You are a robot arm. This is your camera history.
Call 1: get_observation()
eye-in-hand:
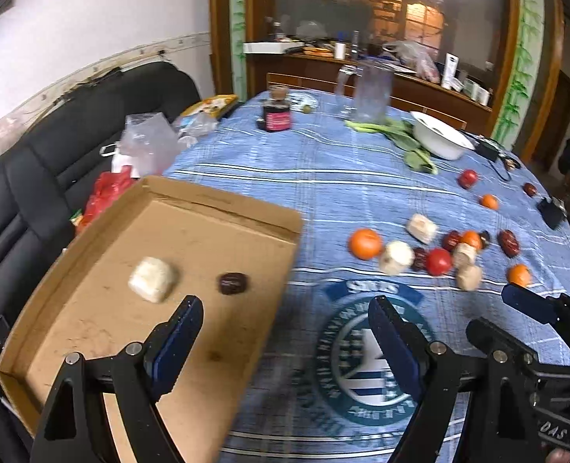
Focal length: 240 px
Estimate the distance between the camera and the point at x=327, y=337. 7.2in.
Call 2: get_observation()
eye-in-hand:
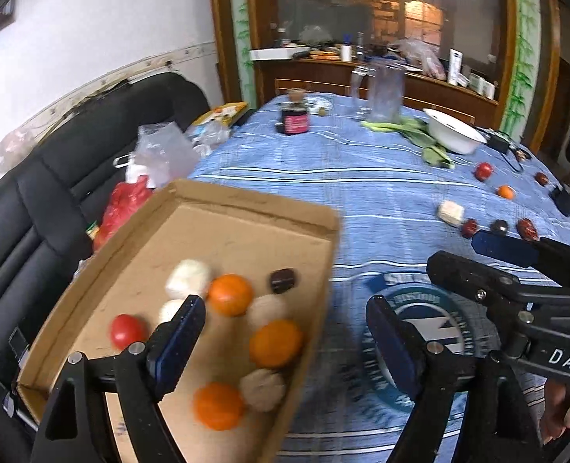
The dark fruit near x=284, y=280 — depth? 7.7in.
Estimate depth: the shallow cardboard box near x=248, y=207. 10.1in.
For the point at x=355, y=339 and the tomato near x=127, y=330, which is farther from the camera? The point at x=355, y=339.
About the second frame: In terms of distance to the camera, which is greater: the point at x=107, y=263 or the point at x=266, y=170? The point at x=266, y=170.
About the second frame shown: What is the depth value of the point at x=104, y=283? 7.4in.
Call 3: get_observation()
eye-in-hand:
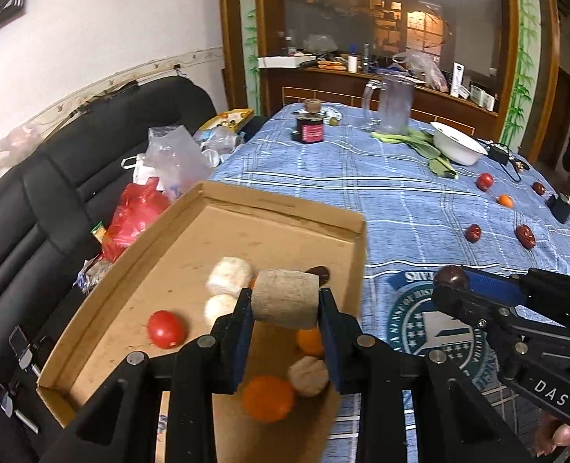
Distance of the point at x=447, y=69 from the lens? 30.2in.
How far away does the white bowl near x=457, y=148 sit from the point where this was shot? 15.0in.
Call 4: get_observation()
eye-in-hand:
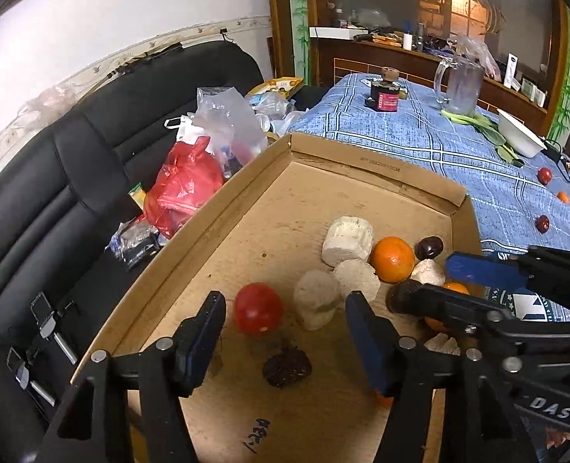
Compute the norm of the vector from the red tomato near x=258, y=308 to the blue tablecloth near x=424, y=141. 12.3in.
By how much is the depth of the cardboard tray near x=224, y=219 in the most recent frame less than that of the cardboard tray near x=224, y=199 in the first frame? 2.0in.
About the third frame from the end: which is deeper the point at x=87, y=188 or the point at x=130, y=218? The point at x=87, y=188.
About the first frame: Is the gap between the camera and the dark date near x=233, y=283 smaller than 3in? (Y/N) N.
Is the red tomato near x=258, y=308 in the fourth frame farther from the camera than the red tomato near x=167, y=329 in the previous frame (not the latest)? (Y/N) N.
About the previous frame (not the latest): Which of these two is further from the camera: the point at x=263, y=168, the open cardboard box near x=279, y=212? The point at x=263, y=168.
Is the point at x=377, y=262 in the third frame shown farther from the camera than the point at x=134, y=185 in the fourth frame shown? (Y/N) N.
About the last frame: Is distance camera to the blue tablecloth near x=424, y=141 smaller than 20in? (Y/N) Y.
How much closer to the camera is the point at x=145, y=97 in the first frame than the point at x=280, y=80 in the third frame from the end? 8.5in.
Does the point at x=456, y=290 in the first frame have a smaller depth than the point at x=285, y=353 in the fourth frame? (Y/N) N.
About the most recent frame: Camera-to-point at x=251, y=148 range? 27.2in.
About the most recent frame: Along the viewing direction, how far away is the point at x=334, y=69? 40.2in.
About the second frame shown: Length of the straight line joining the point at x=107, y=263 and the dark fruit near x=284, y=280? 7.0in.
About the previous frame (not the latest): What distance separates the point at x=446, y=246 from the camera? 10.1in.
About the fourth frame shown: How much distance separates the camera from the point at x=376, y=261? 6.2in.
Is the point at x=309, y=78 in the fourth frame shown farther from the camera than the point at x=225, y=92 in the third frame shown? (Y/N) N.
